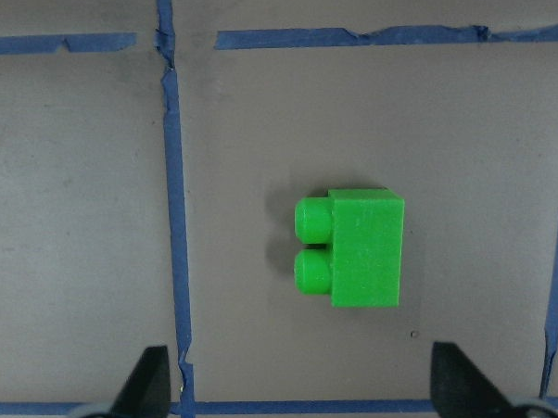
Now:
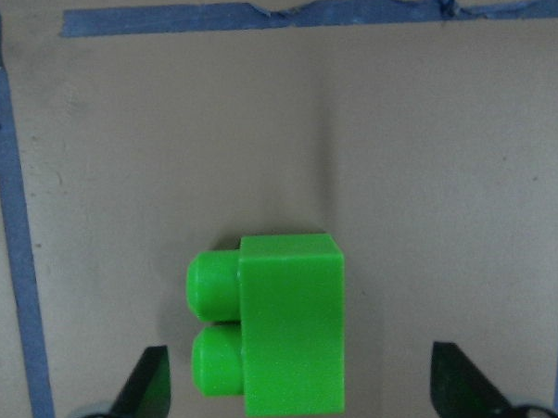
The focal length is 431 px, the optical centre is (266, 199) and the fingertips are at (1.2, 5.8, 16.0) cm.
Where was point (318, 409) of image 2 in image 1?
[381, 303]
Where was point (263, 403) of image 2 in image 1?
[344, 298]
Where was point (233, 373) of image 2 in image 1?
[325, 278]
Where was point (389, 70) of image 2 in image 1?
[439, 77]
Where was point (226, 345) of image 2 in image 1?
[320, 260]
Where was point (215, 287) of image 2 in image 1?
[316, 221]
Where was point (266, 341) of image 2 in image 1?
[348, 258]
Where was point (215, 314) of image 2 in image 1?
[315, 239]
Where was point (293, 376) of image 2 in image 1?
[365, 282]
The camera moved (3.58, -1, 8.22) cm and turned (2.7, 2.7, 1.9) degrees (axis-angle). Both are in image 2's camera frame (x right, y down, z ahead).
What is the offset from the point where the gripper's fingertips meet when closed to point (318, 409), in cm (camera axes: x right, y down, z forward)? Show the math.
In image 1: (381, 303)
Lens distortion: small
With the camera's turn undone = (381, 303) rotated by (-2.7, -2.7, -1.9) degrees = (364, 320)
Shift in y = 320 - 409 = -89 px
Pixels from centre = 320 - 199 = 121 px
Depth = (focal length × move down - pixels from centre × move ahead) / shift = (431 × (-1) - 121 × 8.22) / (-89) = (-431 - 994.62) / (-89) = -1425.62 / (-89) = 16.0 cm
Right of the camera = (x - centre x) × depth / focal length = (318 - 266) × 16.0 / 431 = 1.9 cm
Down from the camera = (y - centre y) × depth / focal length = (409 - 199) × 16.0 / 431 = 7.8 cm
Offset = (right, down, depth) - fingertips = (1.9, 7.8, 16.0) - (1.2, 5.8, 16.0) = (0.7, 2.0, 0.0) cm
Is that point where the fingertips would close? no
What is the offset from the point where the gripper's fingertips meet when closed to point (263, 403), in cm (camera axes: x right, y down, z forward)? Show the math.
In image 1: (344, 298)
Lens distortion: small
With the camera's turn undone = (344, 298) rotated by (-2.7, -2.7, -1.9) degrees = (328, 316)
Shift in y = 316 - 403 = -87 px
Pixels from centre = 316 - 199 = 117 px
Depth = (focal length × move down - pixels from centre × move ahead) / shift = (431 × (-1) - 117 × 8.22) / (-87) = (-431 - 961.74) / (-87) = -1392.74 / (-87) = 16.0 cm
Right of the camera = (x - centre x) × depth / focal length = (263 - 266) × 16.0 / 431 = -0.1 cm
Down from the camera = (y - centre y) × depth / focal length = (403 - 199) × 16.0 / 431 = 7.6 cm
Offset = (right, down, depth) - fingertips = (-0.1, 7.6, 16.0) - (1.2, 5.8, 16.0) = (-1.3, 1.8, 0.0) cm
Is that point where the fingertips would close? maybe
